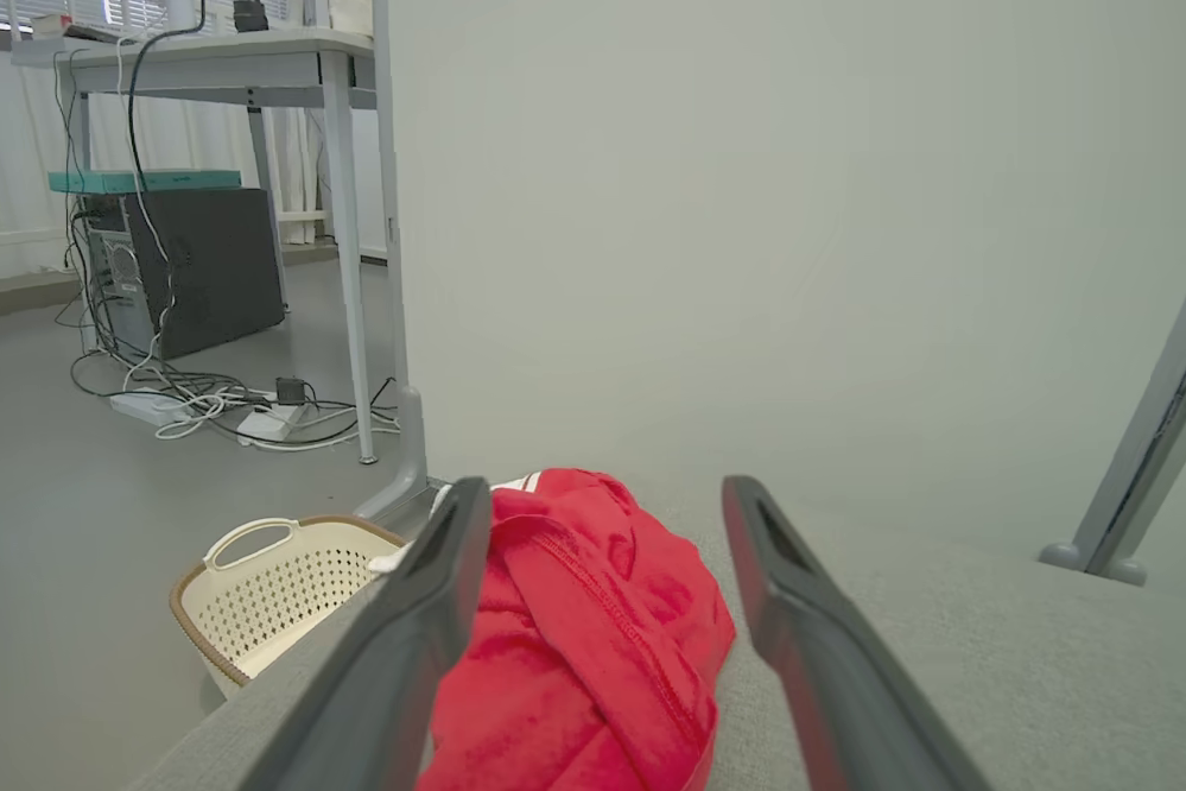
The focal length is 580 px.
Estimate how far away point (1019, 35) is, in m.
0.52
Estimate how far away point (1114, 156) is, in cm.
53.3
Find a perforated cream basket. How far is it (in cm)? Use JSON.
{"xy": [252, 601], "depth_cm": 69.9}
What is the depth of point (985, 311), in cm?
62.3
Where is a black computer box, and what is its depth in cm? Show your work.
Location: (220, 274)
Endpoints: (96, 282), (276, 254)
Apparent size = sqrt((276 - 96)^2 + (282 - 254)^2) = 182 px
Actual size ≈ 49.9 cm
Depth = focal length * actual size / apparent size = 580 * 49.9 / 182 = 159.0 cm
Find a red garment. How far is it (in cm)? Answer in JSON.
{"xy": [574, 708], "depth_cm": 21.7}
